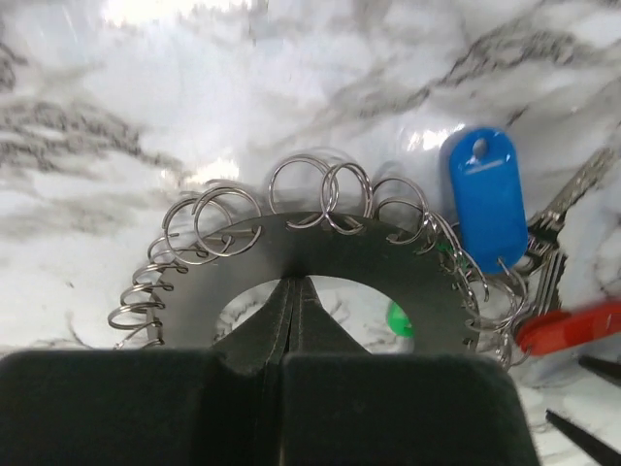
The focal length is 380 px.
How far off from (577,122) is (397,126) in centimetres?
5.8

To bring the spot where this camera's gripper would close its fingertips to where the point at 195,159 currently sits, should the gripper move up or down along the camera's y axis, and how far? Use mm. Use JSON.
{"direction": "up", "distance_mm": 44}

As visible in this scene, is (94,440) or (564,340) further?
(564,340)

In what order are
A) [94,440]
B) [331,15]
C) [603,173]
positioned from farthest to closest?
[603,173] → [331,15] → [94,440]

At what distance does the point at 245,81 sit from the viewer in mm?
111

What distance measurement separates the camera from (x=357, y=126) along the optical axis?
119 millimetres

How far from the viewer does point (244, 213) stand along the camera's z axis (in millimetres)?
135

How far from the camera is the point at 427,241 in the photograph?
13.4cm

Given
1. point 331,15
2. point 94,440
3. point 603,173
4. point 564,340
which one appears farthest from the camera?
point 564,340

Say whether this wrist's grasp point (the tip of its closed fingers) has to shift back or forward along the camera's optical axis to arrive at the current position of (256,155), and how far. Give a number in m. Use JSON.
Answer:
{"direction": "back", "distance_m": 0.026}

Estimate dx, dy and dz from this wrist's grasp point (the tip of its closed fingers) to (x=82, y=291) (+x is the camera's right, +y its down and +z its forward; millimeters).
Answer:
(-87, 3, 4)

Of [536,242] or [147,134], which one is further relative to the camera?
[536,242]

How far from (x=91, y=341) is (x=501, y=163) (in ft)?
0.589

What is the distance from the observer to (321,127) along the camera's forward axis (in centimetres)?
11.9

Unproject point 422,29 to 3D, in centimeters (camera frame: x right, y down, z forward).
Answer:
(3.0, -5.8, 10.5)

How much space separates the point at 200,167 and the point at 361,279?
70 mm

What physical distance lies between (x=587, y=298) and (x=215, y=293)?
154 millimetres

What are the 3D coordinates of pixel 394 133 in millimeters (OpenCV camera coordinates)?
(26, -33, 120)

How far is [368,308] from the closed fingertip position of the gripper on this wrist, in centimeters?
3.3

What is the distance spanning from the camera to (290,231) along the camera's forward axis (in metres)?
0.131

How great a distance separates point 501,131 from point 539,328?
3.67 inches

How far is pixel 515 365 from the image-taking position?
18.1 centimetres

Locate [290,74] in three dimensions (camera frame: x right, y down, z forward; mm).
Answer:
(-7, -48, 110)

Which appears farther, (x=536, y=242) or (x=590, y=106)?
(x=536, y=242)

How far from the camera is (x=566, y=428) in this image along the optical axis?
0.161 metres

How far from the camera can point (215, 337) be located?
0.166 meters

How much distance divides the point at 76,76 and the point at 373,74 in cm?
8.7
